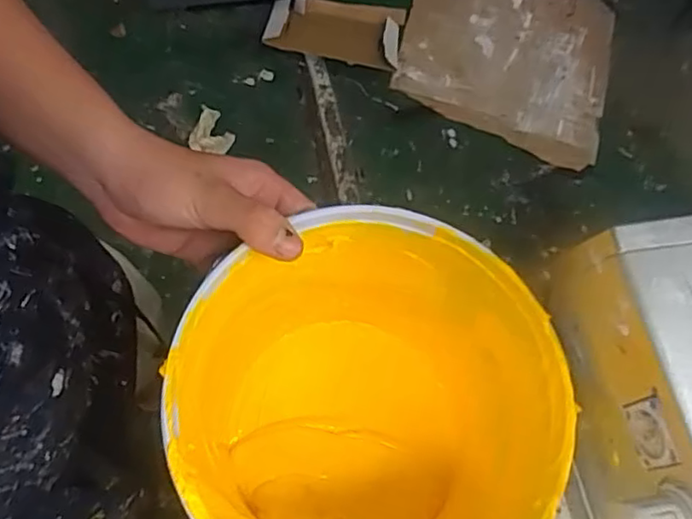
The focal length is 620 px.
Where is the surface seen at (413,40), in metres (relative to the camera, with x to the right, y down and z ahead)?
(0.199, -0.670, 1.932)

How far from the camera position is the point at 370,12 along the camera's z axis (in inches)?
75.61

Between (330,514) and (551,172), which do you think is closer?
(330,514)

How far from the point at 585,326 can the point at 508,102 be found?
1.666 metres

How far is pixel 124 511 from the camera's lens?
56.6 cm

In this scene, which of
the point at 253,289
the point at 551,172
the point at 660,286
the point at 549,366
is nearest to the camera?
the point at 660,286

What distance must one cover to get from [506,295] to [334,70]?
1.586 metres

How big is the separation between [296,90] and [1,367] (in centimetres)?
156.0

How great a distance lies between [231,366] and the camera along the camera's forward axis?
1.346 ft

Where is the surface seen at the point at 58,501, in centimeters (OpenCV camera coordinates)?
(-23.0, 19.3, 47.5)

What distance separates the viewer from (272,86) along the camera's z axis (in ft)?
5.889

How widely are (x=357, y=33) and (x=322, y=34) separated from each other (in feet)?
0.376

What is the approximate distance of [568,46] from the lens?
202.4 centimetres

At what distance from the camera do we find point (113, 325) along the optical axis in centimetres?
57.8

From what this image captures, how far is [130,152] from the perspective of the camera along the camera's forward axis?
1.097ft

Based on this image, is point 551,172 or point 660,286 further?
point 551,172

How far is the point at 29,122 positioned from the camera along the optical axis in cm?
34.3

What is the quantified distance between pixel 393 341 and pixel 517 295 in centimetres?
17.7

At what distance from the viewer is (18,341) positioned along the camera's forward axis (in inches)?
13.10

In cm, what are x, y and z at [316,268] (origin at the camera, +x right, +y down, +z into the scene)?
(-2.0, 0.6, 40.5)

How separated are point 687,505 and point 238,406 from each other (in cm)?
28.4

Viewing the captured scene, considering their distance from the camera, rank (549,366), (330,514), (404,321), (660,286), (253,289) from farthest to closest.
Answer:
1. (404,321)
2. (330,514)
3. (253,289)
4. (549,366)
5. (660,286)

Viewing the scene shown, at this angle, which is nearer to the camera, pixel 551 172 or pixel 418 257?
pixel 418 257
